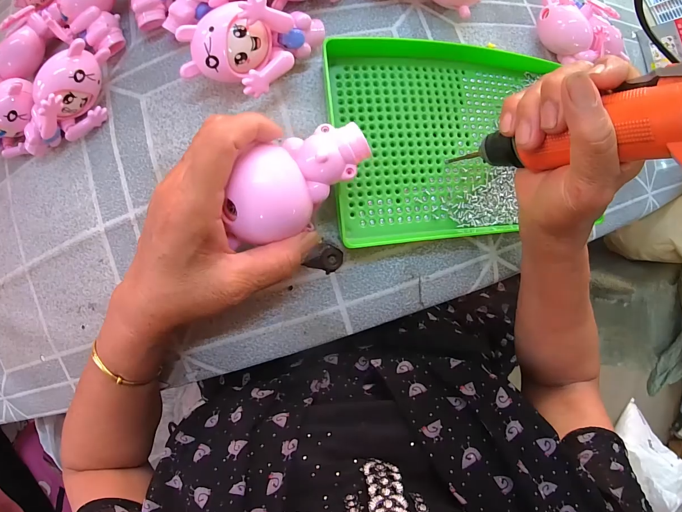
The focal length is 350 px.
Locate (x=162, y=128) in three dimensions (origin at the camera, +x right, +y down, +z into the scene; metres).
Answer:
(-0.134, -0.097, 0.223)

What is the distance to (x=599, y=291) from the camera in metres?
0.46

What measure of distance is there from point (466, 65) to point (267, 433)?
0.31 meters

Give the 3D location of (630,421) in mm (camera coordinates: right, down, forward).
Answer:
(1265, 699, 968)

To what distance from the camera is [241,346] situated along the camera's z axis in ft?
0.83

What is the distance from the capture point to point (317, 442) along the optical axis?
181 millimetres

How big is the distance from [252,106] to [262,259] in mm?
124

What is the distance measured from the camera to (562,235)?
0.17m

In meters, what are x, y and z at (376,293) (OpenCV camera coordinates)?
(0.027, 0.029, 0.262)

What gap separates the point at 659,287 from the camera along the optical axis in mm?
350

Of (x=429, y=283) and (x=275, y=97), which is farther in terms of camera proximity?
(x=429, y=283)

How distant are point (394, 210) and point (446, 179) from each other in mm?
49

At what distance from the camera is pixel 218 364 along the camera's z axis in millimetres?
252

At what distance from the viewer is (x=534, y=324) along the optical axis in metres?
0.25

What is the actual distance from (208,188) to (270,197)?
0.123 feet

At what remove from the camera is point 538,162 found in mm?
163

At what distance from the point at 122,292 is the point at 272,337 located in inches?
4.66

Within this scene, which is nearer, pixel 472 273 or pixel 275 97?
pixel 275 97

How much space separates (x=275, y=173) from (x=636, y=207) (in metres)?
0.40

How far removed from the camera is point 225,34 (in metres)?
0.17
